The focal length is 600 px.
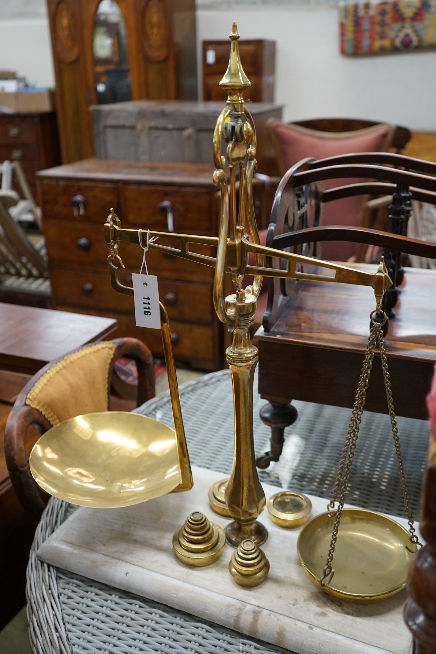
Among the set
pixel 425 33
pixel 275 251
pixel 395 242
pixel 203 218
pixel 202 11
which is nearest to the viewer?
pixel 275 251

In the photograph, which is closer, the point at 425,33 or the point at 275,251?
the point at 275,251

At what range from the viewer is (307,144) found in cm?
250

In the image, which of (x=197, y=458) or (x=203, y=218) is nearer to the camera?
(x=197, y=458)

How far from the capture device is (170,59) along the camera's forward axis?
389 cm

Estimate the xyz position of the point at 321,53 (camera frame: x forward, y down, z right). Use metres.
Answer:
(4.12, -1.89, 0.72)

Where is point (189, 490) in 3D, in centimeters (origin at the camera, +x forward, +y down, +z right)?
(96, 26, -5)

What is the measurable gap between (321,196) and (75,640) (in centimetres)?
111

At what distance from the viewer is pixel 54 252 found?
8.73ft

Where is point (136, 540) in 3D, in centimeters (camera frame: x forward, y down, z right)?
(91, 32, -12)

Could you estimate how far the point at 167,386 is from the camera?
257 cm

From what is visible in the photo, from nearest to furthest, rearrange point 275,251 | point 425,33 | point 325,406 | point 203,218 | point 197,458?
point 275,251 → point 197,458 → point 325,406 → point 203,218 → point 425,33

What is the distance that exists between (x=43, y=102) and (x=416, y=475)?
418 cm

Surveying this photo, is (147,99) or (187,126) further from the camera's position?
(147,99)

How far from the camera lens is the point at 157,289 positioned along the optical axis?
0.77m

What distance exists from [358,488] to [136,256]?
1.58 meters

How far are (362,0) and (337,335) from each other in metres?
3.66

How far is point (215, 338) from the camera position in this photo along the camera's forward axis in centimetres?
247

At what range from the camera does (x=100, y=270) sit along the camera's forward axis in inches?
102

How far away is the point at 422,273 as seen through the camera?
4.64 feet

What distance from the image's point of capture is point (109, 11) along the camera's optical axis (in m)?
3.91

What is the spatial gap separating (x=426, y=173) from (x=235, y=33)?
102cm

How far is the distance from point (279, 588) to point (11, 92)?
182 inches
